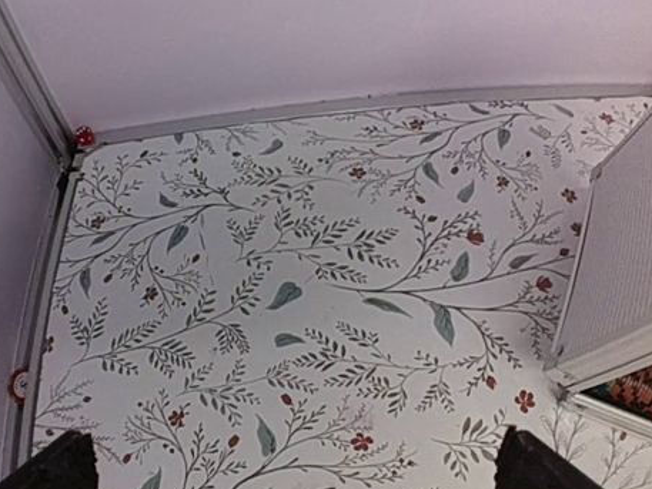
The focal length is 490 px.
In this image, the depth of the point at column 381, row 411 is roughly 34.4 cm.
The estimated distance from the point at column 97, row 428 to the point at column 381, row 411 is 22.1 cm.
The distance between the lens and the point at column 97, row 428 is 33.7 cm.
